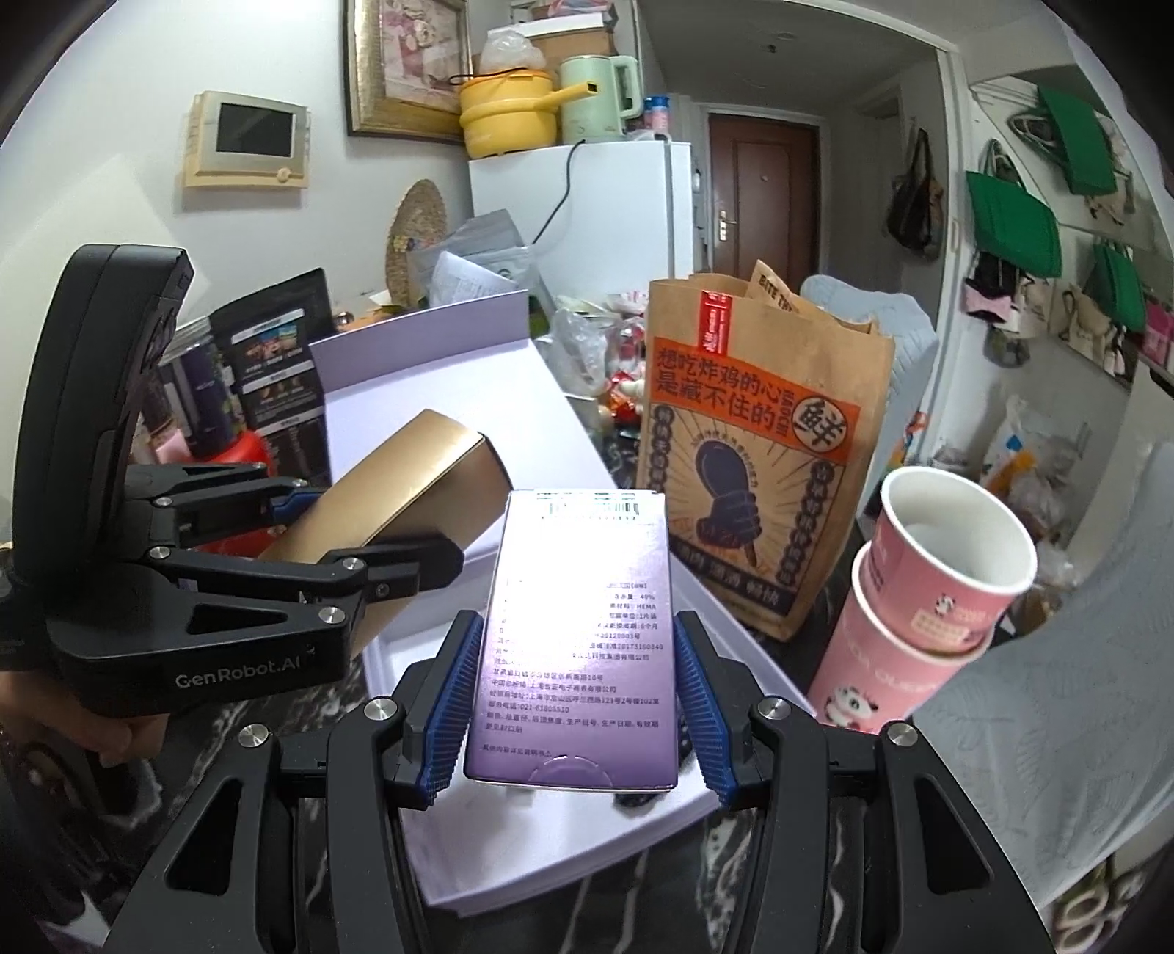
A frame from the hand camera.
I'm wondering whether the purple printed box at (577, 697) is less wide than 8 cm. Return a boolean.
true

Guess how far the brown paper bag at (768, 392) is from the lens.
about 237 mm

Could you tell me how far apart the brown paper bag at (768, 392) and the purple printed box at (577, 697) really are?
about 205 mm

